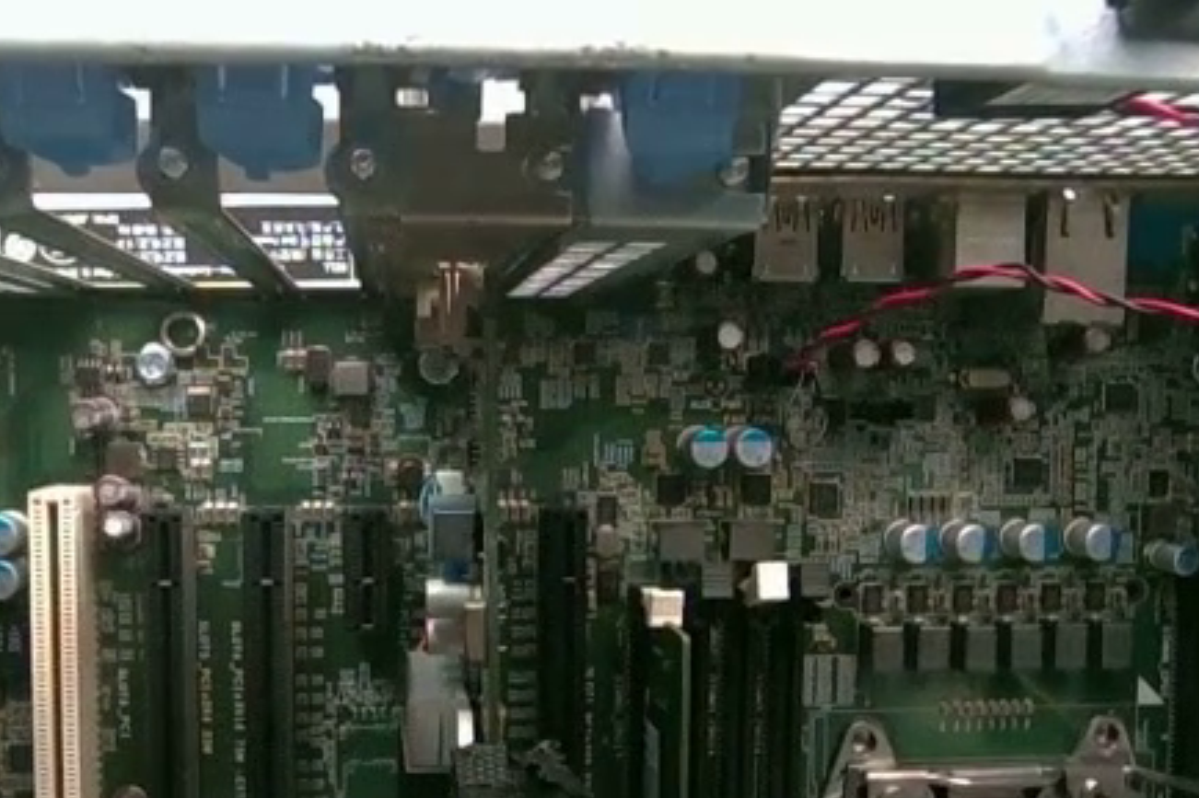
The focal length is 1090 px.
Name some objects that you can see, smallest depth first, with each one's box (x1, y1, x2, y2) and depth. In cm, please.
blue plastic clip: [619, 72, 746, 188], 10.9 cm
blue plastic clip: [196, 66, 323, 179], 10.9 cm
blue capacitor: [732, 425, 776, 472], 22.6 cm
black memory slot: [536, 505, 588, 768], 22.7 cm

